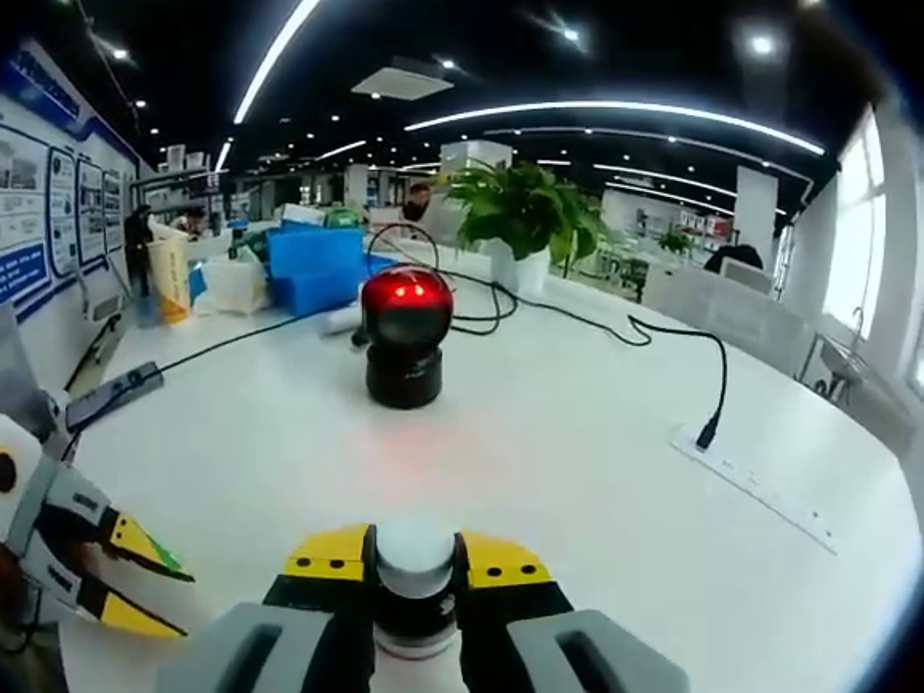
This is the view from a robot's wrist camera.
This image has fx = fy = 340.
<question>Quick one: depth of the white-capped medicine bottle seen at 415,588?
[A] 0.188 m
[B] 0.040 m
[C] 0.087 m</question>
<answer>C</answer>
<question>I'd like the real length of the red-lit barcode scanner seen at 405,336, please.
[A] 0.069 m
[B] 0.139 m
[C] 0.017 m
[D] 0.034 m</question>
<answer>B</answer>
<question>Looking at the picture, what's the actual width of the red-lit barcode scanner seen at 405,336?
[A] 0.075 m
[B] 0.047 m</question>
<answer>A</answer>
<question>The red-lit barcode scanner seen at 405,336 and the white table seen at 572,453: distance?
[A] 0.125 m
[B] 0.190 m</question>
<answer>B</answer>
<question>Quick one: depth of the red-lit barcode scanner seen at 405,336?
[A] 0.487 m
[B] 0.310 m</question>
<answer>B</answer>
<question>Along the viewing direction, how far away is the white table seen at 572,453?
[A] 0.628 m
[B] 0.289 m</question>
<answer>B</answer>
